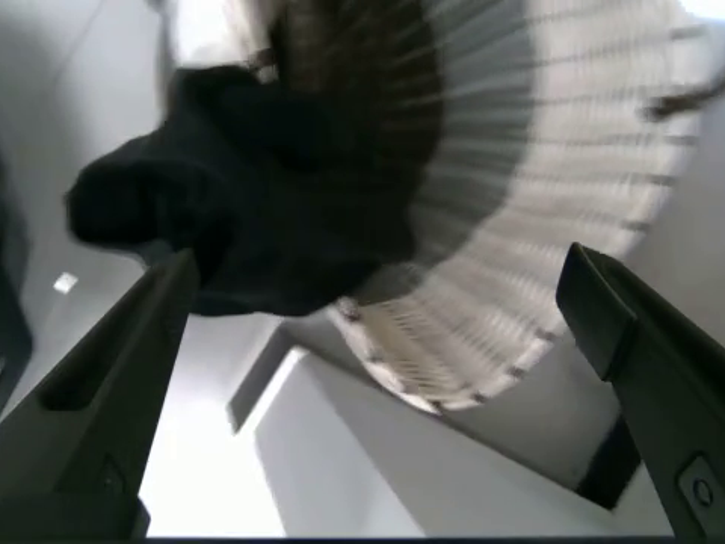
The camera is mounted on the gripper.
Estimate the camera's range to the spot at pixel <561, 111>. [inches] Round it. 17 inches.
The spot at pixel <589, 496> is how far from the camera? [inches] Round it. 40 inches.
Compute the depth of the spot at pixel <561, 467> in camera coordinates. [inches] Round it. 41 inches.
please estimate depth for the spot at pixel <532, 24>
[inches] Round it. 17 inches.
